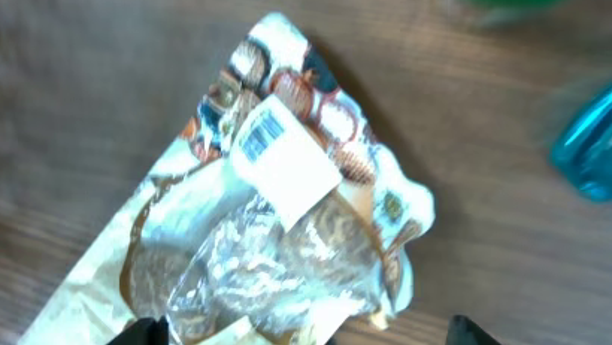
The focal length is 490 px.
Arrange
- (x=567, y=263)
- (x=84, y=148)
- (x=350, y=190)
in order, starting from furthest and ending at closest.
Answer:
(x=84, y=148) → (x=567, y=263) → (x=350, y=190)

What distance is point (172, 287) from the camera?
0.242m

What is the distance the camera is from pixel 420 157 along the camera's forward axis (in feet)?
0.793

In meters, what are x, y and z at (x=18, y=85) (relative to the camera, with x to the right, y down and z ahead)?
(-0.158, -0.048, 0.265)

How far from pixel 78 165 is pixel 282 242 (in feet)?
0.418

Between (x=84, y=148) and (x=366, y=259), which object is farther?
(x=84, y=148)

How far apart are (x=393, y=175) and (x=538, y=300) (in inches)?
4.23

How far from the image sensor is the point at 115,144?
0.262 metres

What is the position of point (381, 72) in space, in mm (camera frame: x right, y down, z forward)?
(37, -49, 238)

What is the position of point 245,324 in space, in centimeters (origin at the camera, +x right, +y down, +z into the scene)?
(-2.9, 7.3, 23.3)

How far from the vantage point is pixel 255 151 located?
222 mm

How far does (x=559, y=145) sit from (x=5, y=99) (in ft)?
0.951

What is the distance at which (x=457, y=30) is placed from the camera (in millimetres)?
231

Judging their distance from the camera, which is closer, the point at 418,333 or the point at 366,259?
the point at 366,259

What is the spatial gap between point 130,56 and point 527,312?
0.804 feet

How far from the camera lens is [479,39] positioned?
0.230 m

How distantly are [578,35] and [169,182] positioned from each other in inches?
8.18

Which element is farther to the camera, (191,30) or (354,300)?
(191,30)

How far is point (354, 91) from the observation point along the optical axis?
24.1cm

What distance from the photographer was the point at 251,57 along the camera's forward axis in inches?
8.51

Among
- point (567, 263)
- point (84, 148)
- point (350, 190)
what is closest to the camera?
point (350, 190)

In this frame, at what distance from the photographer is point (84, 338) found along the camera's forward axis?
0.269 meters
